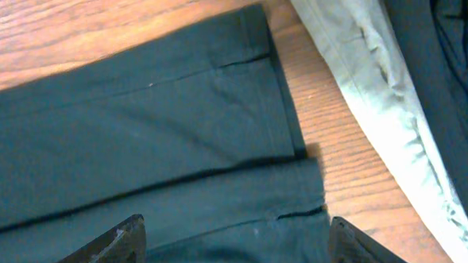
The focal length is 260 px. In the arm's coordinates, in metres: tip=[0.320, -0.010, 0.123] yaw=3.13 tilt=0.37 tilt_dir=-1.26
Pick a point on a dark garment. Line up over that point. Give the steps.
Dark garment: pixel (443, 29)
Spot straight below the gripper: (256, 169)
Offset right in the picture ≈ 0.132 m
Offset up in the picture ≈ 0.109 m
Picture right, in the arm's axes = (cos(yaw), sin(yaw)) = (cos(3.13), sin(3.13)) = (-1.000, 0.012)
Picture up, in the arm's axes = (-sin(yaw), cos(yaw)) = (-0.012, -1.000)
Move = offset right × picture right + offset up × picture up = 0.132 × (-1.000, 0.012) + 0.109 × (-0.012, -1.000) = (-0.133, -0.107) m
Target = tip + move = (0.320, -0.010) + (-0.133, -0.107) = (0.187, -0.117) m
Distance to move = √((-0.133)² + (-0.107)²) = 0.171 m
Already lined up (within 0.02 m)? 0.171 ≥ 0.02, so no
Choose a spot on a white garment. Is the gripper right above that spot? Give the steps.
White garment: pixel (348, 25)
Spot straight below the gripper: (256, 169)
Offset right in the picture ≈ 0.072 m
Offset up in the picture ≈ 0.118 m
Picture right, in the arm's axes = (cos(yaw), sin(yaw)) = (cos(3.13), sin(3.13)) = (-1.000, 0.012)
Picture up, in the arm's axes = (-sin(yaw), cos(yaw)) = (-0.012, -1.000)
Move = offset right × picture right + offset up × picture up = 0.072 × (-1.000, 0.012) + 0.118 × (-0.012, -1.000) = (-0.073, -0.117) m
Target = tip + move = (0.320, -0.010) + (-0.073, -0.117) = (0.247, -0.127) m
Distance to move = √((-0.073)² + (-0.117)²) = 0.138 m
Lined up (within 0.02 m)? 0.138 ≥ 0.02, so no
